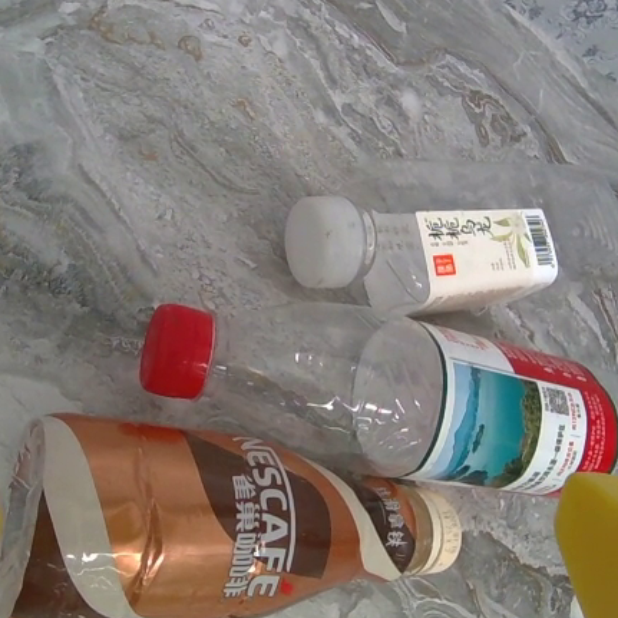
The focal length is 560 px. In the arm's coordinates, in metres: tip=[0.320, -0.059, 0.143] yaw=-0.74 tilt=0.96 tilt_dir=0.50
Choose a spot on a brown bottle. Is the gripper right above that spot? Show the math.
Brown bottle: at (157, 528)
Going straight down, the gripper lands at: (170, 522)
Error right in the picture: about -0.004 m
Error up in the picture: about -0.002 m
Picture right, in the arm's axes = (cos(yaw), sin(yaw)) = (cos(-0.74), sin(-0.74)) = (0.738, -0.674)
Picture up, in the arm's axes = (-sin(yaw), cos(yaw)) = (0.674, 0.738)
Move = error right * picture right + error up * picture up = -0.004 * (0.738, -0.674) + (-0.002) * (0.674, 0.738) = (-0.004, 0.001) m
New position = tip + move = (0.320, -0.059) + (-0.004, 0.001) = (0.316, -0.058) m
Length of the move = sqrt((-0.004)^2 + 0.001^2) = 0.004 m
Lined up (within 0.02 m)? 0.004 < 0.02, so yes
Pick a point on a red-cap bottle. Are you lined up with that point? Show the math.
Red-cap bottle: at (177, 356)
Going straight down, the gripper lands at: (170, 522)
Error right in the picture: about 0.003 m
Error up in the picture: about 0.052 m
Picture right, in the arm's axes = (cos(yaw), sin(yaw)) = (cos(-0.74), sin(-0.74)) = (0.738, -0.674)
Picture up, in the arm's axes = (-sin(yaw), cos(yaw)) = (0.674, 0.738)
Move = error right * picture right + error up * picture up = 0.003 * (0.738, -0.674) + 0.052 * (0.674, 0.738) = (0.037, 0.036) m
New position = tip + move = (0.320, -0.059) + (0.037, 0.036) = (0.357, -0.023) m
Length of the move = sqrt(0.037^2 + 0.036^2) = 0.052 m
Lined up (within 0.02 m)? 0.052 >= 0.02, so no
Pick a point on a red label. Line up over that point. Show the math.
Red label: at (536, 364)
Going straight down, the gripper lands at: (170, 522)
Error right in the picture: about 0.149 m
Error up in the picture: about 0.063 m
Picture right, in the arm's axes = (cos(yaw), sin(yaw)) = (cos(-0.74), sin(-0.74)) = (0.738, -0.674)
Picture up, in the arm's axes = (-sin(yaw), cos(yaw)) = (0.674, 0.738)
Move = error right * picture right + error up * picture up = 0.149 * (0.738, -0.674) + 0.063 * (0.674, 0.738) = (0.152, -0.054) m
New position = tip + move = (0.320, -0.059) + (0.152, -0.054) = (0.472, -0.113) m
Length of the move = sqrt(0.152^2 + (-0.054)^2) = 0.161 m
Lined up before moving (within 0.02 m)? 0.161 >= 0.02, so no
